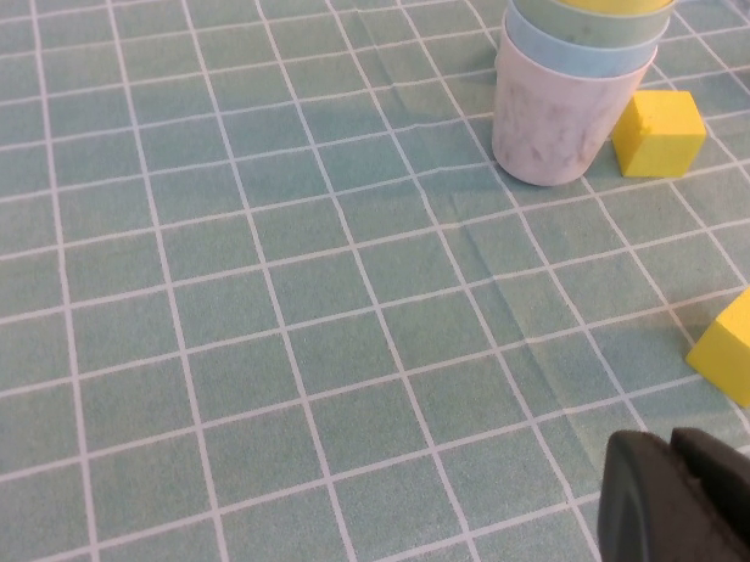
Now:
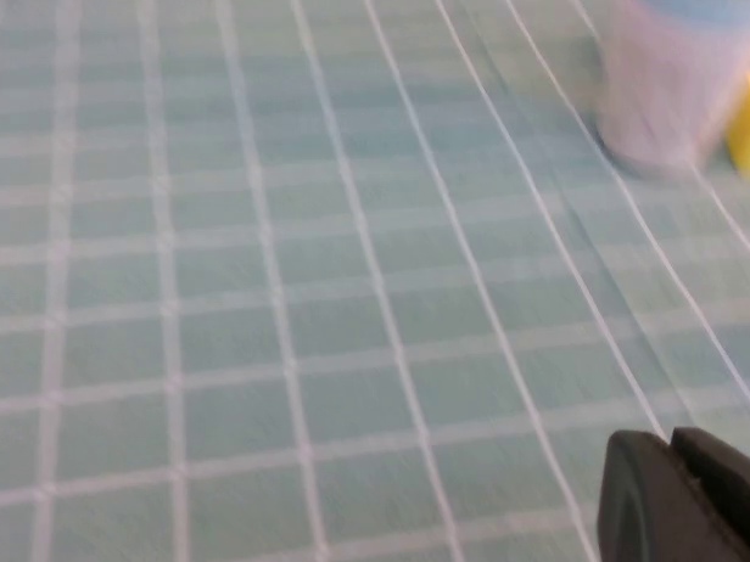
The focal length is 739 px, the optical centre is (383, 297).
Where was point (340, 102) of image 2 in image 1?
[241, 137]
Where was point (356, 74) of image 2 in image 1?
[256, 105]
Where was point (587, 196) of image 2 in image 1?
[482, 218]
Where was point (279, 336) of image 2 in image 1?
[188, 390]
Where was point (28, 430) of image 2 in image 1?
out of view
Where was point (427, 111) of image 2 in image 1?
[328, 139]
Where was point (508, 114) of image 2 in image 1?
[406, 137]
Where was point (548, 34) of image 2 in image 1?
[445, 47]
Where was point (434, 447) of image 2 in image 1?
[336, 483]
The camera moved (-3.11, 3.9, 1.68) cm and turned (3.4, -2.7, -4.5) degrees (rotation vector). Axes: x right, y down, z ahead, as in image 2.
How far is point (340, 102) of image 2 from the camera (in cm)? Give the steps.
Same point in image 1: (241, 137)
Lens distortion: small
With the camera's turn undone = (241, 137) rotated by (-3.4, 2.7, 4.5) degrees = (289, 174)
Shift in y = 174 - 102 = 72 px
Pixels from centre = 174 - 297 = -123 px
Depth = (focal length · move down - pixels from centre · move ahead) / shift = (739 · 3.9 - (-123) · 1.68) / 72 = (2882.1 - (-206.64)) / 72 = 3088.74 / 72 = 42.9 cm
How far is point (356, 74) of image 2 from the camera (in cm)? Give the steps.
Same point in image 1: (256, 105)
Lens distortion: small
With the camera's turn undone = (256, 105) rotated by (-3.4, 2.7, 4.5) degrees = (306, 144)
Shift in y = 144 - 74 = 70 px
Pixels from centre = 144 - 297 = -153 px
Depth = (focal length · move down - pixels from centre · move ahead) / shift = (739 · 3.9 - (-153) · 1.68) / 70 = (2882.1 - (-257.04)) / 70 = 3139.14 / 70 = 44.8 cm
